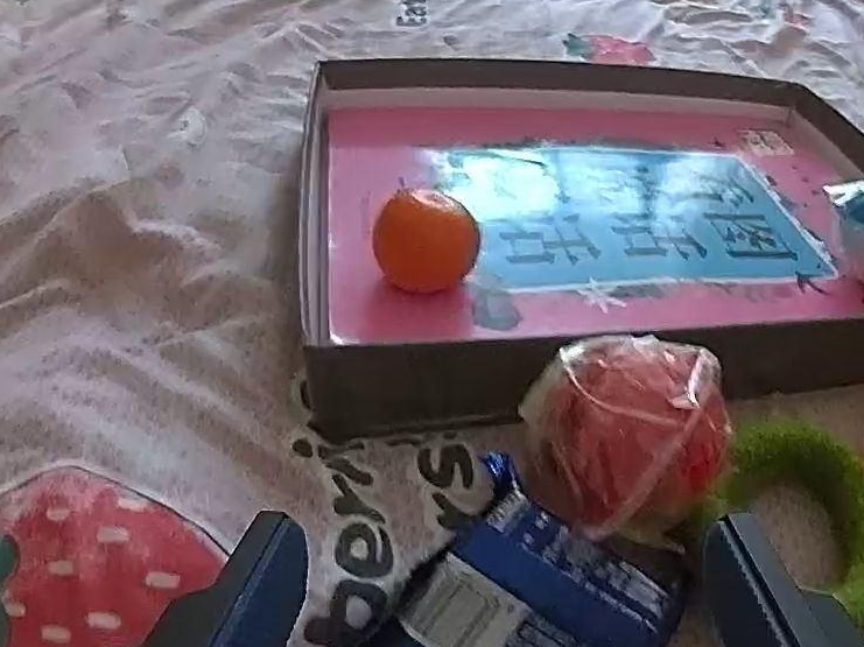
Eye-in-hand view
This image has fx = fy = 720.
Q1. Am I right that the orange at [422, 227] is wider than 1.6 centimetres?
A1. Yep

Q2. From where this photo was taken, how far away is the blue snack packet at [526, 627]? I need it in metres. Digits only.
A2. 0.156

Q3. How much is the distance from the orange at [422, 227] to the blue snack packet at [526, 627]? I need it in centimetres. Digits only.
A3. 14.6

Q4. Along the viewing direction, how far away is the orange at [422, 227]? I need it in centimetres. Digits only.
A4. 25.2

